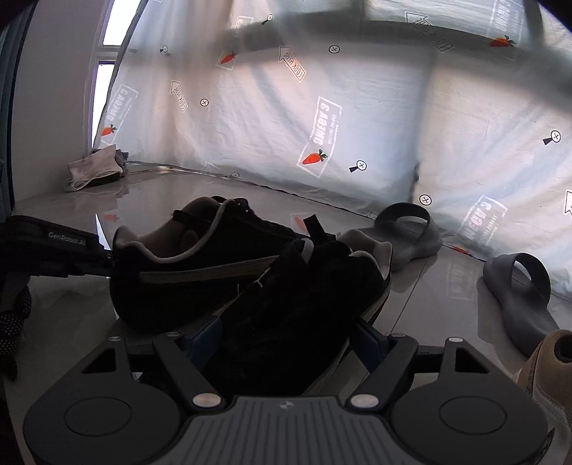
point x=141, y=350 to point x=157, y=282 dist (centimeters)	10.5
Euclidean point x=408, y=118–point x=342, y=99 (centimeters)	17.4
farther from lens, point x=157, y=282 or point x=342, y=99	point x=342, y=99
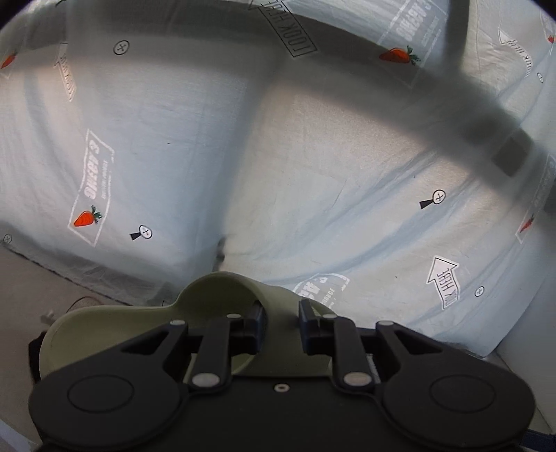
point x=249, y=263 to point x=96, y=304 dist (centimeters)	28.5
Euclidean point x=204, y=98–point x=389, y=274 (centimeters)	41.8
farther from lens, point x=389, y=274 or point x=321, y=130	point x=389, y=274
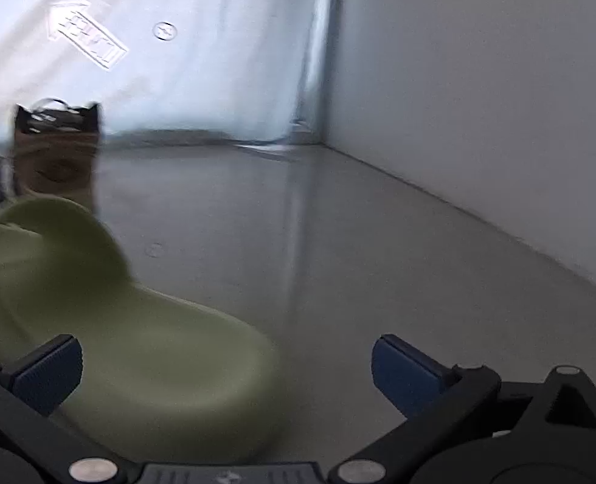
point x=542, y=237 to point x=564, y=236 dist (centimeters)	3.1
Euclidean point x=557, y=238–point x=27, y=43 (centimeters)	75.5
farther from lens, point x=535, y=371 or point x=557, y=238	point x=557, y=238
